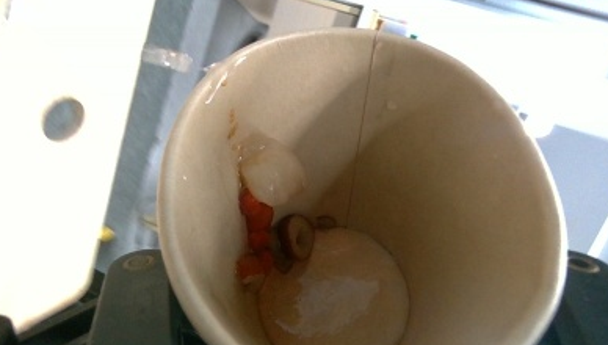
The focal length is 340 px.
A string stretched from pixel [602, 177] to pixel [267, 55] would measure two hundred eighteen centimetres.
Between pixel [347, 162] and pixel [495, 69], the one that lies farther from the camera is pixel [495, 69].
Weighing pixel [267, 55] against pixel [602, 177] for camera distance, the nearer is pixel [267, 55].
